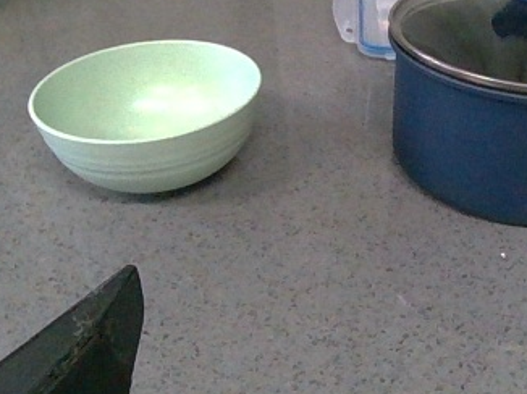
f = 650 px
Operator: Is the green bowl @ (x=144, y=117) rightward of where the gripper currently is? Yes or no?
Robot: no
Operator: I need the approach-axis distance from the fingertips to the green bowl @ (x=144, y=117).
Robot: 30.3 centimetres ahead.
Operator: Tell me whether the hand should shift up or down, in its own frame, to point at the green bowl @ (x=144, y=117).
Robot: You'd move down.
